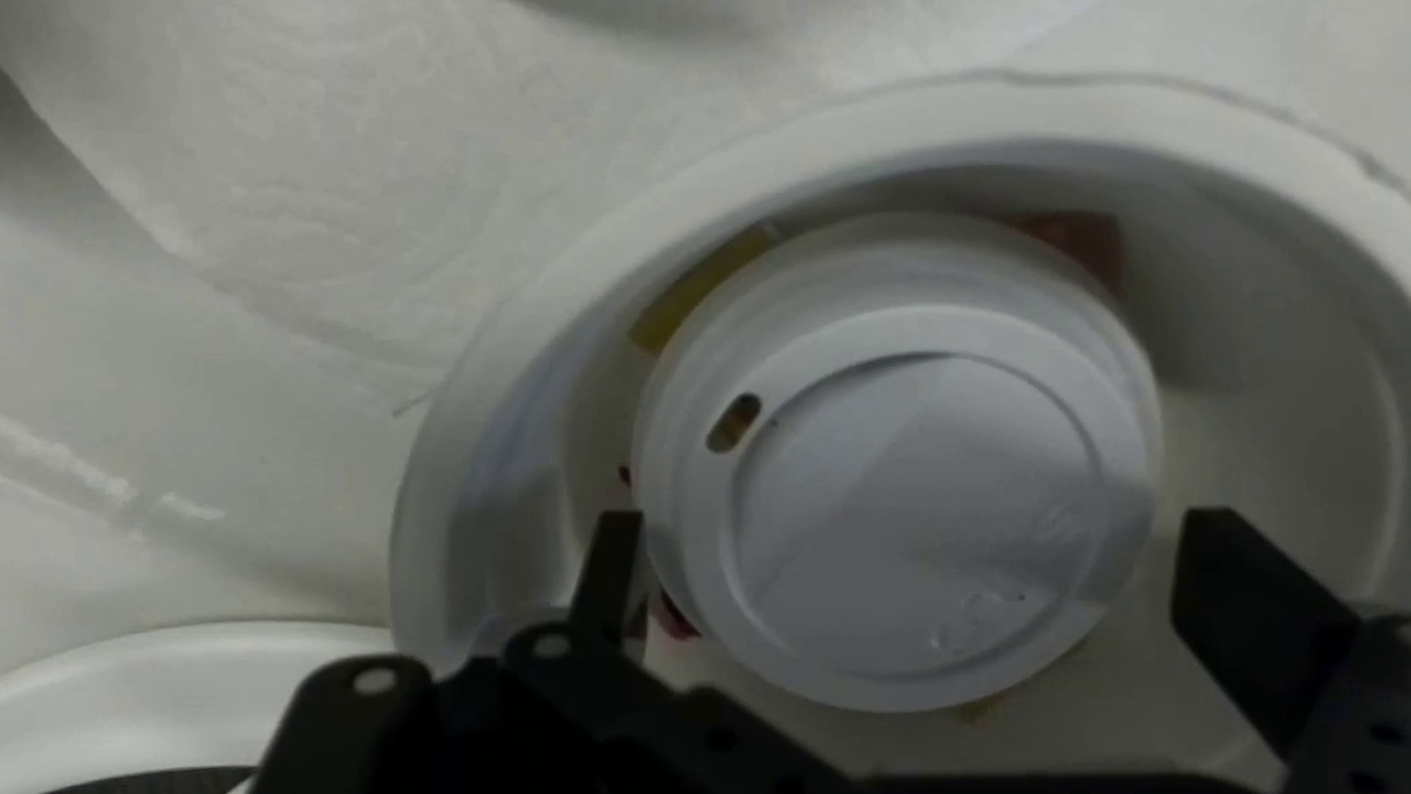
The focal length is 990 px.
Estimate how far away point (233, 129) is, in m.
0.14
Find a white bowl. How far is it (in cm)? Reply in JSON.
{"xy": [1046, 107], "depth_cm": 10.3}
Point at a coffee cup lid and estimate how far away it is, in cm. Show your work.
Location: (898, 493)
Edges: (633, 463), (1158, 463)
Size in the image = 1158 - 633 = 525 px
Real size ≈ 8.3 cm
Depth = focal length × real size / size in the image = 990 × 8.3 / 525 = 15.7 cm
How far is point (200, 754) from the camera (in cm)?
17.9
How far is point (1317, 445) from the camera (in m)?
0.15
